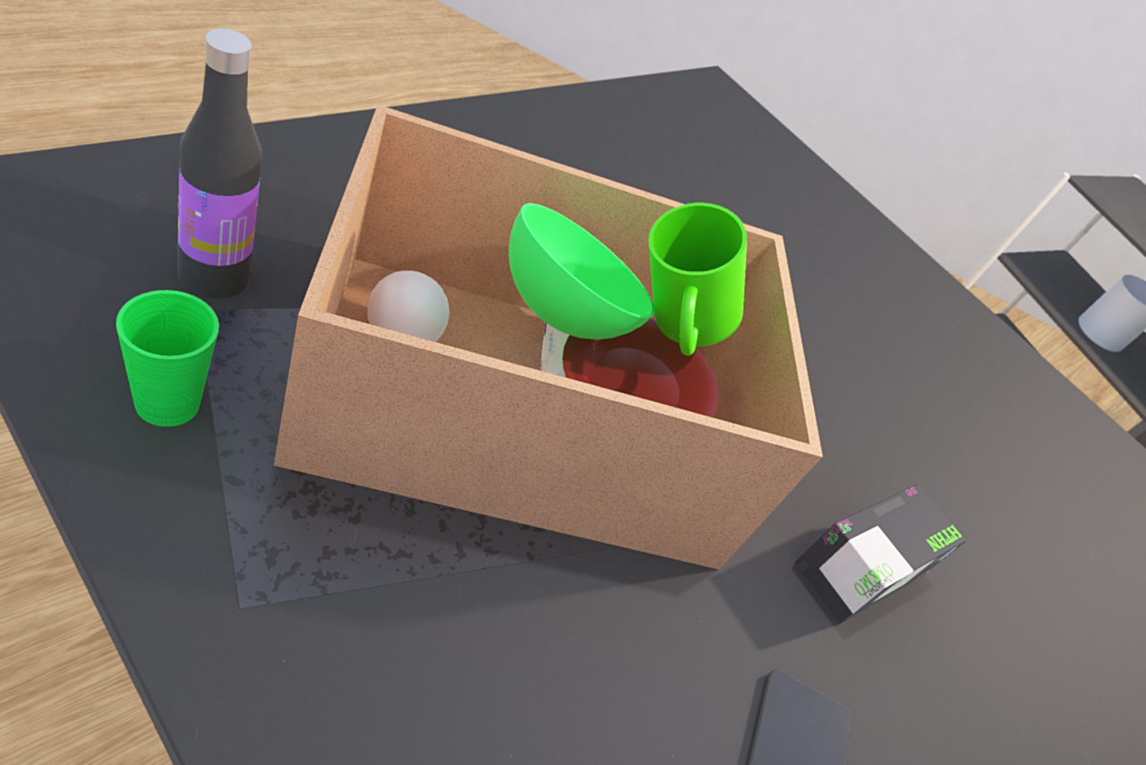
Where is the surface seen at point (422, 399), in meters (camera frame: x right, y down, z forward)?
(-0.106, 0.012, 0.623)

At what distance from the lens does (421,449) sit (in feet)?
2.182

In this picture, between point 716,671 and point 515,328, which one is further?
point 515,328

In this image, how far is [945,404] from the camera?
103.6 cm

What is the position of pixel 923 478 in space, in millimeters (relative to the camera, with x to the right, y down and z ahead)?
(370, 102, 938)

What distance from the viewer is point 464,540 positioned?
70.2 centimetres

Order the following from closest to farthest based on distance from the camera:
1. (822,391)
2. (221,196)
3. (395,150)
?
(221,196), (395,150), (822,391)

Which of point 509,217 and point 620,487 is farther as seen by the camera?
point 509,217

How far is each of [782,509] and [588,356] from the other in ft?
0.806

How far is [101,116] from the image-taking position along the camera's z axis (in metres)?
2.207

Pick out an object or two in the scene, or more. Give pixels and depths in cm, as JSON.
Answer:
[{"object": "box", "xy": [878, 552], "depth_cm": 74.9}, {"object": "bowl", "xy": [562, 288], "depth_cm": 67.9}]

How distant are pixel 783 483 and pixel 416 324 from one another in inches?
13.00

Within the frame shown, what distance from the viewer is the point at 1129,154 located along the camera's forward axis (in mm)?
2699

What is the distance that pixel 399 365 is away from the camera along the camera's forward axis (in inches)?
23.59

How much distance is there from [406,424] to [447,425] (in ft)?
0.097

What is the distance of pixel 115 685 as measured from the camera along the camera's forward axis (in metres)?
1.396

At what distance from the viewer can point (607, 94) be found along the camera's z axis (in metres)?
1.240

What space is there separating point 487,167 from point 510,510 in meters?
0.298
